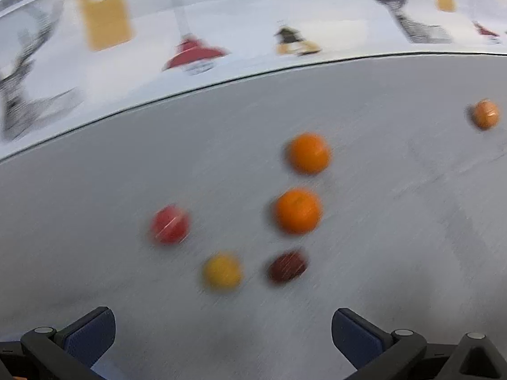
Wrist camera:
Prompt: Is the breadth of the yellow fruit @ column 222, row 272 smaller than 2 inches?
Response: yes

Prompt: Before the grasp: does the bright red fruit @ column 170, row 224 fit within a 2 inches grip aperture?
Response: yes

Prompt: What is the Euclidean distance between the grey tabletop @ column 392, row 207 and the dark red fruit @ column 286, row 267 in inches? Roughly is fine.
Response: 5

